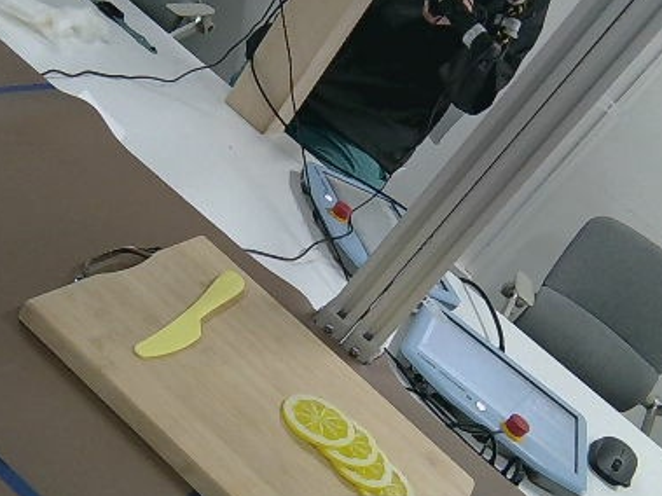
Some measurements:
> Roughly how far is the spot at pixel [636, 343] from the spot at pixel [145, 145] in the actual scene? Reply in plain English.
The real-world distance between the spot at pixel [636, 343] and the spot at pixel [145, 145] is approximately 63.4in.
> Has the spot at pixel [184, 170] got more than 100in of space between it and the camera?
no
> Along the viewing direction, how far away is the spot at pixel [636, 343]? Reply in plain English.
The depth of the spot at pixel [636, 343] is 87.5in.
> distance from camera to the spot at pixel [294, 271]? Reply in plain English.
Seen from the camera, the spot at pixel [294, 271] lies at a depth of 42.5in.
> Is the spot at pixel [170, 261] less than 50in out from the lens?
yes
